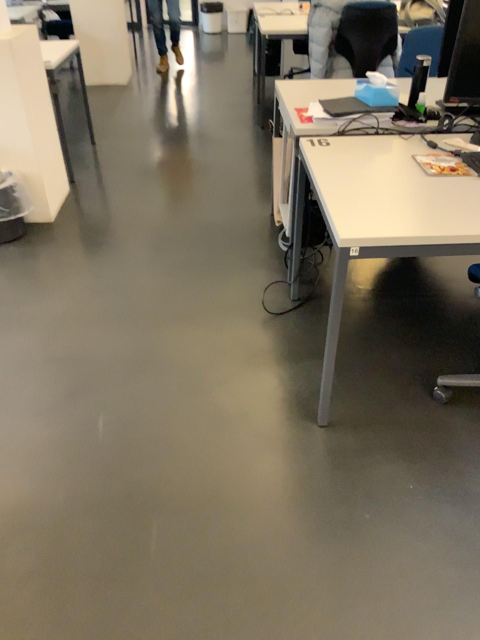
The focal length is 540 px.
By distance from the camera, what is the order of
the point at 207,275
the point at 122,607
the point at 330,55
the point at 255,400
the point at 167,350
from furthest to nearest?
the point at 330,55, the point at 207,275, the point at 167,350, the point at 255,400, the point at 122,607

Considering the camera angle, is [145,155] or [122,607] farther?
[145,155]

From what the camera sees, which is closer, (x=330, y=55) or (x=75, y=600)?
(x=75, y=600)

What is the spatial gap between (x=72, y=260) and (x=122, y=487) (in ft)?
4.83

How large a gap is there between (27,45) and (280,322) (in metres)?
2.06

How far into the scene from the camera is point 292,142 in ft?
8.23

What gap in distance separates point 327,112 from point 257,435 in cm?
138

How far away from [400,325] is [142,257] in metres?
1.33

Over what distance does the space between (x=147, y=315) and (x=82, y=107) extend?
2.43 metres

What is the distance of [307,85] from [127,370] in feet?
5.61

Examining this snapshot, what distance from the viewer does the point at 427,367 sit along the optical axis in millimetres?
2062

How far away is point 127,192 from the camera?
345cm

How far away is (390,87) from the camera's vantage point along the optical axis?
2277mm

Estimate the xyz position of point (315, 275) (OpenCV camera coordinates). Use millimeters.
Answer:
(362, -181, 2549)

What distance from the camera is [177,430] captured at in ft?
6.02

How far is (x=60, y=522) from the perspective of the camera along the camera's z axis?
154 centimetres

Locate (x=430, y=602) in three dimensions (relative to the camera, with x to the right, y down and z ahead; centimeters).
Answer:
(48, 73, 136)

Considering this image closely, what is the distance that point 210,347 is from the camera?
2189mm

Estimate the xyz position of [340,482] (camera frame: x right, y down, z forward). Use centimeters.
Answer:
(31, 52, 165)

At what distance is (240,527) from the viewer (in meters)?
1.53

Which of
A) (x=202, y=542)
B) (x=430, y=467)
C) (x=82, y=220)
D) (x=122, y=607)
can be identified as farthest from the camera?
(x=82, y=220)

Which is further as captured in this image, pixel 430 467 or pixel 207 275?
pixel 207 275

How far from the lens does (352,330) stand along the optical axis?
2258 millimetres
